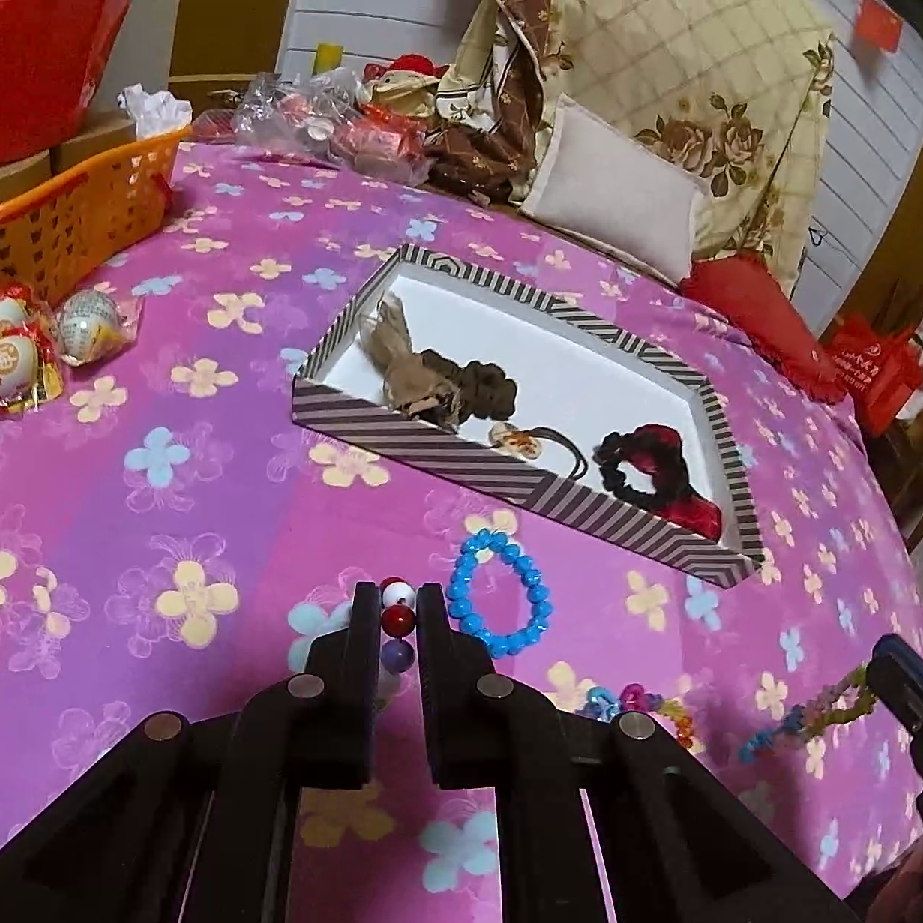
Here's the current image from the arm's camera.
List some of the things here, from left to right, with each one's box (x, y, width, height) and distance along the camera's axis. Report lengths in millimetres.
wrapped toy egg: [55, 289, 74, 78], 239 mm
striped shallow box: [292, 245, 471, 342], 253 mm
brown hair scrunchie: [421, 349, 96, 73], 296 mm
blue bead bracelet: [445, 529, 108, 130], 212 mm
white pillow: [520, 95, 191, 191], 748 mm

